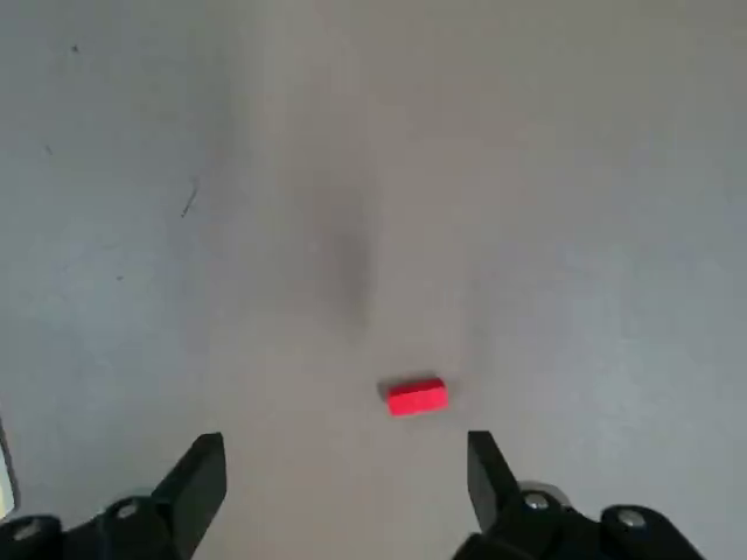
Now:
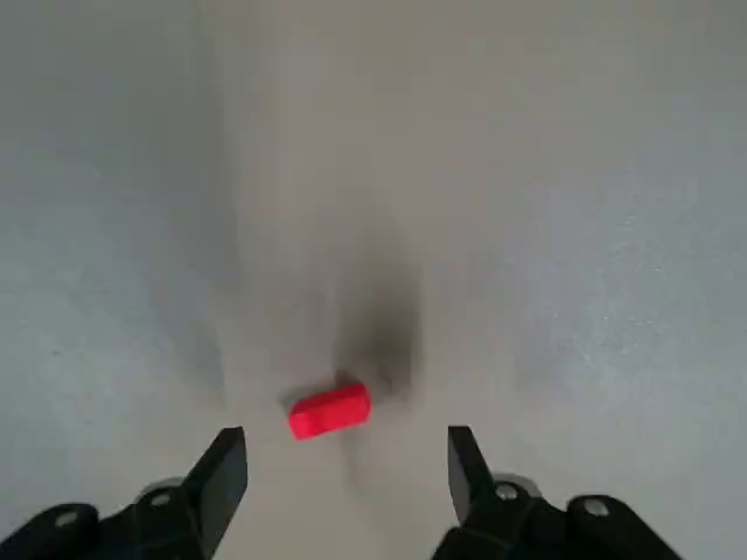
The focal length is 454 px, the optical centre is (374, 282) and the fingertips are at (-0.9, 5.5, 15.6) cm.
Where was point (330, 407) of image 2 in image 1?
[419, 393]
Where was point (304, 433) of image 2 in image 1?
[398, 411]
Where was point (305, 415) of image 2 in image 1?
[399, 398]
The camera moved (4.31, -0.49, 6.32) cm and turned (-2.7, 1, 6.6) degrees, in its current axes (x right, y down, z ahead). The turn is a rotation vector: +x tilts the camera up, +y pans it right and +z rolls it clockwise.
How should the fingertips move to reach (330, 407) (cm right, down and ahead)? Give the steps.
Same point in image 1: (419, 393)
Lens distortion: small
With the camera's turn undone = (419, 393) rotated by (2.7, -1, -6.6) degrees = (422, 365)
Disparity in x = 422 - 330 = 92 px
Pixels from centre = 422 - 374 = 48 px
Depth = (focal length * move right - pixels from centre * move ahead) / disparity = (454 * 4.31 - 48 * 6.32) / 92 = (1956.74 - 303.36) / 92 = 1653.38 / 92 = 18.0 cm
Right of the camera = (x - centre x) * depth / focal length = (330 - 374) * 18.0 / 454 = -1.7 cm
Down from the camera = (y - centre y) * depth / focal length = (407 - 282) * 18.0 / 454 = 5.0 cm
From the fingertips = (right, down, depth) - fingertips = (-1.7, 5.0, 18.0) - (-0.9, 5.5, 15.6) = (-0.8, -0.5, 2.4) cm
Between the fingers? no
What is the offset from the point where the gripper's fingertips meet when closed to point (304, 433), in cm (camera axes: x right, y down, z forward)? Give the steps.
Same point in image 1: (398, 411)
Lens distortion: small
With the camera's turn undone = (398, 411) rotated by (2.7, -1, -6.6) degrees = (403, 385)
Disparity in x = 403 - 304 = 99 px
Pixels from centre = 403 - 374 = 29 px
Depth = (focal length * move right - pixels from centre * move ahead) / disparity = (454 * 4.31 - 29 * 6.32) / 99 = (1956.74 - 183.28) / 99 = 1773.46 / 99 = 17.9 cm
Right of the camera = (x - centre x) * depth / focal length = (304 - 374) * 17.9 / 454 = -2.8 cm
Down from the camera = (y - centre y) * depth / focal length = (433 - 282) * 17.9 / 454 = 6.0 cm
From the fingertips = (right, down, depth) - fingertips = (-2.8, 6.0, 17.9) - (-0.9, 5.5, 15.6) = (-1.9, 0.5, 2.3) cm
Between the fingers? no
